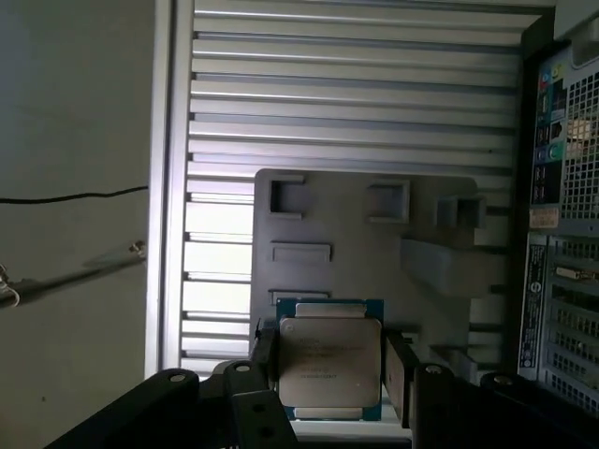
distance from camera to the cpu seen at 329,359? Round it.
16 cm
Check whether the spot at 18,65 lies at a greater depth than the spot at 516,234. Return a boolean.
True
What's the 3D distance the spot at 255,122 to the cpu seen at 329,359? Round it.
27 cm
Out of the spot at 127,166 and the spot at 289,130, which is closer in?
The spot at 289,130
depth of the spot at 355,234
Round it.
36 cm
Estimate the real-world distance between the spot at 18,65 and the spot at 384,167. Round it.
138 cm
